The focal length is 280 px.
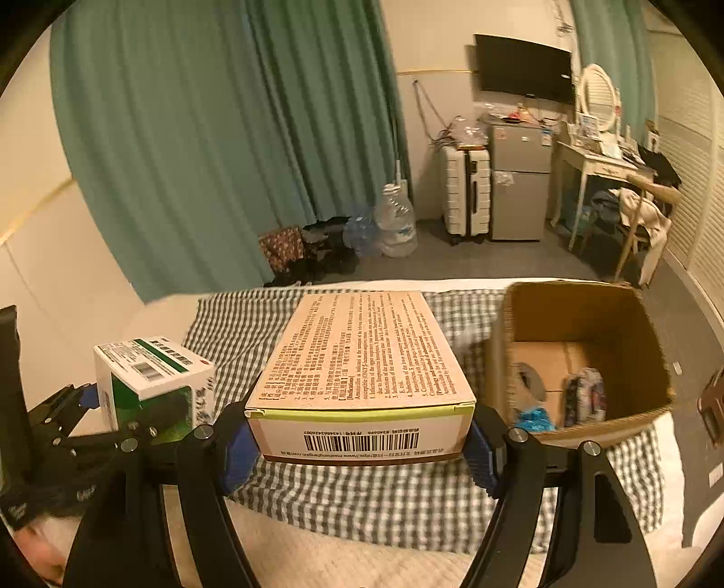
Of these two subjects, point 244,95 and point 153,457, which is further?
point 244,95

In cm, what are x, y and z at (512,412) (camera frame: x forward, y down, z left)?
(25.0, 11.8, -16.0)

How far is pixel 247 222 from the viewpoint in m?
1.43

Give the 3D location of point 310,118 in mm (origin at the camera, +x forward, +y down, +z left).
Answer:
(1704, -1354, 389)

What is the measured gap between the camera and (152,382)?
0.390 ft

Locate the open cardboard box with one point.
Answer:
(634, 326)

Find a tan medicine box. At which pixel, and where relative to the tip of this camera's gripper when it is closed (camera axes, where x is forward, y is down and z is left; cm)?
(362, 358), offset (-3.0, -1.7, 0.1)

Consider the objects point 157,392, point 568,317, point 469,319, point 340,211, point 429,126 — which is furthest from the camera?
point 340,211

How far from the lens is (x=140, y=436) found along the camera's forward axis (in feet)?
0.32

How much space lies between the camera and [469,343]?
0.48 metres

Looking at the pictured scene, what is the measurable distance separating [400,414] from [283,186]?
212.9 cm

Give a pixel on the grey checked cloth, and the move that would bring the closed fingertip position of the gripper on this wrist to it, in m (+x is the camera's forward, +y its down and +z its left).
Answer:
[385, 498], offset (0.194, 0.240, -0.030)

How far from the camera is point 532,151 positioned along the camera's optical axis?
122.4cm

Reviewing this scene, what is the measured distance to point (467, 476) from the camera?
31.8cm

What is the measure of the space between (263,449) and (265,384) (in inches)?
0.93

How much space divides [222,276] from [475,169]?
4.870 ft

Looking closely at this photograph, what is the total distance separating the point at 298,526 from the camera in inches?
11.81

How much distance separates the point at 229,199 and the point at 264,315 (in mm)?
988

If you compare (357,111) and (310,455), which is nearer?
(310,455)

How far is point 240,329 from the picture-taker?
62.2 cm
